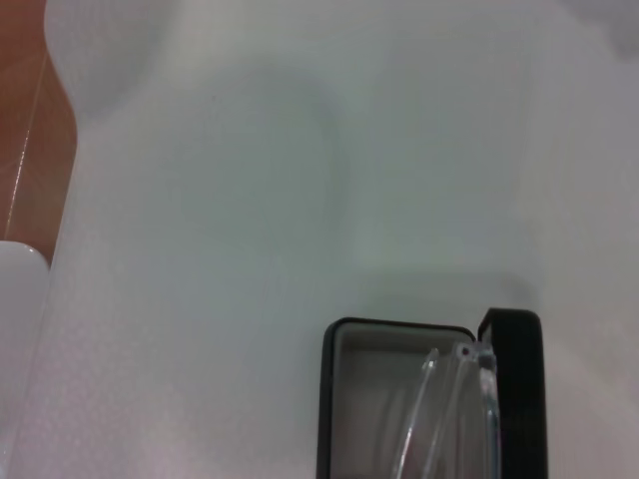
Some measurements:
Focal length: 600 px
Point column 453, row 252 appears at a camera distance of 30.1 cm.
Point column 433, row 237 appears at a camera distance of 30.0 cm.
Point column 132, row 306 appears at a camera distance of 25.3 cm.
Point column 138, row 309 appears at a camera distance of 25.3 cm.
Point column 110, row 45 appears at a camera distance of 27.5 cm.
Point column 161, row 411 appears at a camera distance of 24.8 cm.
